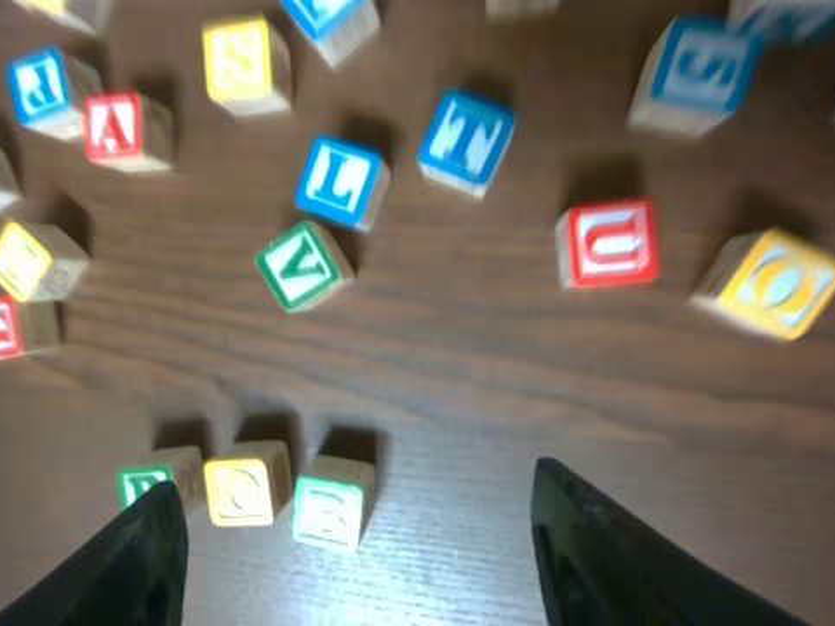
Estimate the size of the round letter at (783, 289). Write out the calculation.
True span ≈ 2.0 cm
Edges: (783, 258), (783, 313)
Span in pixels = 313 − 258 = 55 px
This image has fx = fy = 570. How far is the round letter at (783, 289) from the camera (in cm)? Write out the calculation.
Distance from the camera = focal length × true span / span in pixels = 570 × 2.0 / 55 = 20.7 cm
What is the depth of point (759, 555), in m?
0.23
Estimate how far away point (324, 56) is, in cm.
25.1
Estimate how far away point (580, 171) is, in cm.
24.0
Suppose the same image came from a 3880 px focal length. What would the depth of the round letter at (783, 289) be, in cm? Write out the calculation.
Distance from the camera = focal length × true span / span in pixels = 3880 × 2.0 / 55 = 141.1 cm
